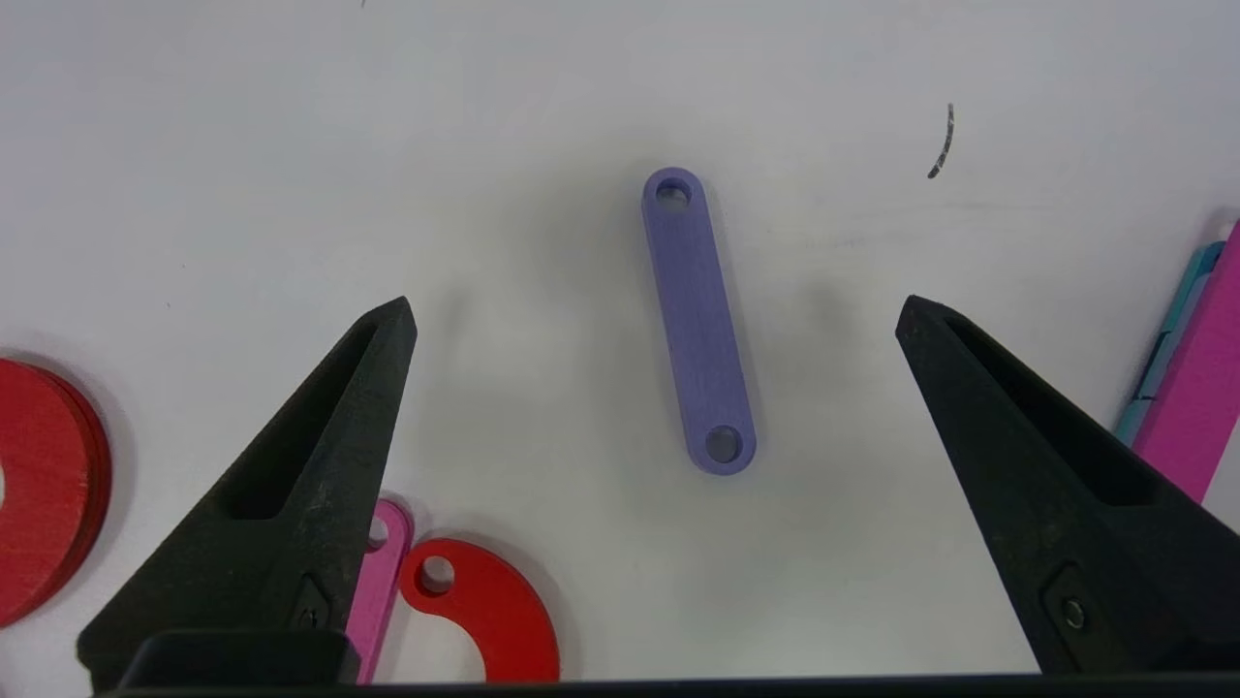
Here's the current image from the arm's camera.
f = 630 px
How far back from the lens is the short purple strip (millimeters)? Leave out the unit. 173
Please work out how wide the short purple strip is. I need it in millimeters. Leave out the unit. 19
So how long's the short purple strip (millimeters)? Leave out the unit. 88
